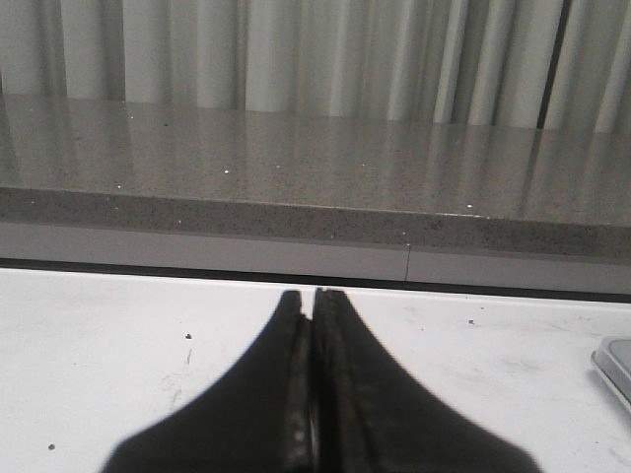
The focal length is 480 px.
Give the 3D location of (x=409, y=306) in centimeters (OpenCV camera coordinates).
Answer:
(10.0, 9.9, 52.1)

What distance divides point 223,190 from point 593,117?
0.953 m

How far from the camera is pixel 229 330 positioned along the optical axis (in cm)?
46.0

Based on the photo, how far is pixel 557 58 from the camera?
1.083 metres

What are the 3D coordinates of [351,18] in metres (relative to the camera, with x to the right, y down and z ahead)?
(0.076, -0.426, 1.055)

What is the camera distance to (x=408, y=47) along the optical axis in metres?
1.067

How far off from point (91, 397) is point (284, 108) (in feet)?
2.851

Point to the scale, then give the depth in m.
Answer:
(615, 364), 0.385 m

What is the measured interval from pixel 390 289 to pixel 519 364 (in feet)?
0.543

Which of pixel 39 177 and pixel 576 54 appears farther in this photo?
pixel 576 54

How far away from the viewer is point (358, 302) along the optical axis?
0.523 metres

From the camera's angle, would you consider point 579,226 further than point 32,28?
No

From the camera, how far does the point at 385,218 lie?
0.525m

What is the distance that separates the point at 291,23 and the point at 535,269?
782mm

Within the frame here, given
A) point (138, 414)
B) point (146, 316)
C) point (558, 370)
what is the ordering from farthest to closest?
point (146, 316)
point (558, 370)
point (138, 414)

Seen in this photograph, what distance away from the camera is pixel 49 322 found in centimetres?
45.4

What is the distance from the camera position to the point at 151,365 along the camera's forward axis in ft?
1.332

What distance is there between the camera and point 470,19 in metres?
1.071
